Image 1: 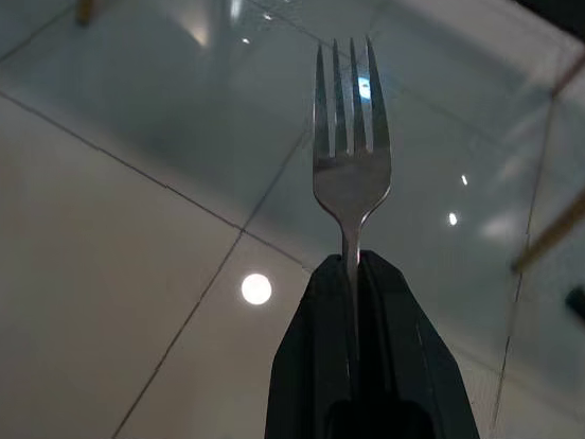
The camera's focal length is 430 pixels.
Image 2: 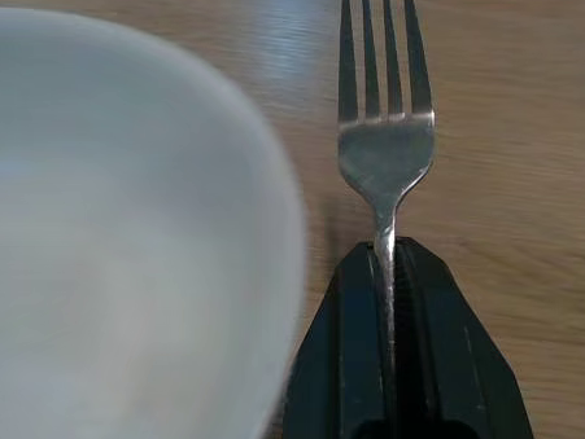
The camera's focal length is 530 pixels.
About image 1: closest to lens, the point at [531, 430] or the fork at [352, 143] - The fork at [352, 143].
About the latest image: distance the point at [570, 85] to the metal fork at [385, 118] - 13 centimeters.
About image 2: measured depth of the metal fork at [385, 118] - 12 centimeters.
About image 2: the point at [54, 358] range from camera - 12 centimeters.
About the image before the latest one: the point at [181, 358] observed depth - 69 centimeters.
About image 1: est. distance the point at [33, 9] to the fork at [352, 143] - 106 centimeters.
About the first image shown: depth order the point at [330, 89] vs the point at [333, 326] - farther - The point at [330, 89].
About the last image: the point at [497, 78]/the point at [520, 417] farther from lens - The point at [497, 78].
